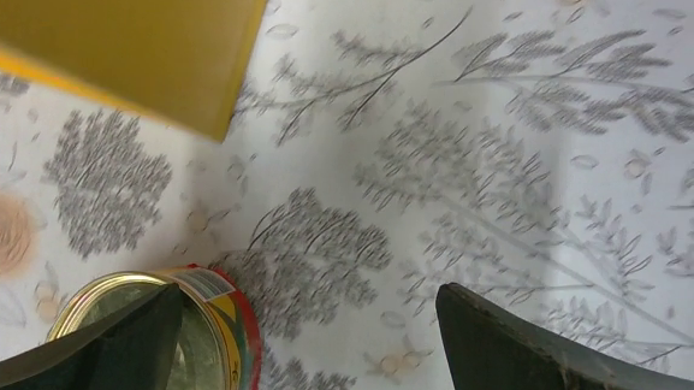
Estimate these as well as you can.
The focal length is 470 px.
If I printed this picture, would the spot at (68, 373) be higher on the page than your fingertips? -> no
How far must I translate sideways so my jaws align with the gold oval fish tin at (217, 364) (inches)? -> left 1.1 inches
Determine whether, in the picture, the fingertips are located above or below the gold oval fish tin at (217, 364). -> above
